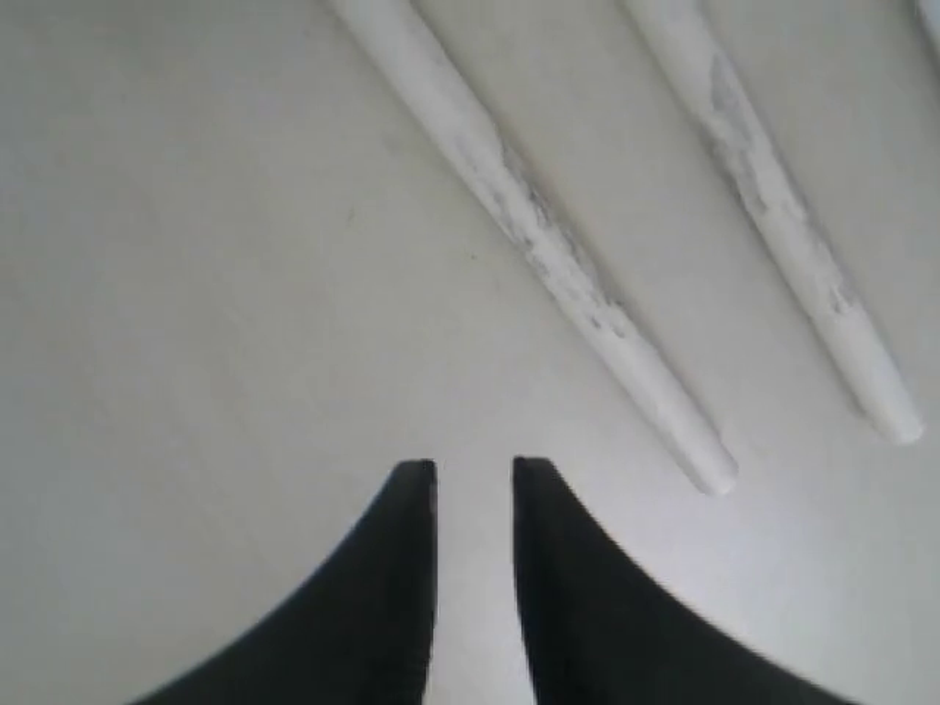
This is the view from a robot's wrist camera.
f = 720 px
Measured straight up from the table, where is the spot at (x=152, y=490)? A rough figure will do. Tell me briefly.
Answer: Its height is 0 cm.
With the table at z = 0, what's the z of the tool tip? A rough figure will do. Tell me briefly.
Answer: I'd estimate 7 cm.
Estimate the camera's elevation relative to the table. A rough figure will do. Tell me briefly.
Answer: The camera is at 17 cm.
